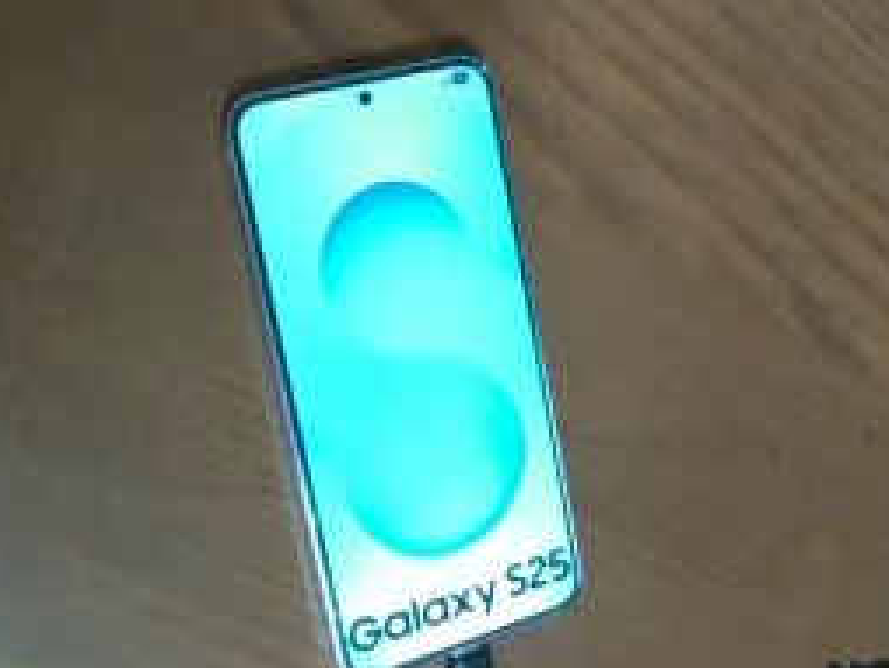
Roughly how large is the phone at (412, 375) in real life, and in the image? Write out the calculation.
Real span ≈ 14.5 cm
Edges: (351, 71), (466, 643)
Span in pixels = √((466 - 351)² + (643 - 71)²) = 583 px
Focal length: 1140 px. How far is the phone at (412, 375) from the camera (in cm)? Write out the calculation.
Distance from the camera = focal length · real span / span in pixels = 1140 · 14.5 / 583 = 28.4 cm
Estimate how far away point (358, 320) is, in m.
0.273
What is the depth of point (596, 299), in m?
0.309
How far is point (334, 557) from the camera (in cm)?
27.5
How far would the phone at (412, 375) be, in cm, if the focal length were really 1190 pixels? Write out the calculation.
Distance from the camera = focal length · real span / span in pixels = 1190 · 14.5 / 583 = 29.6 cm
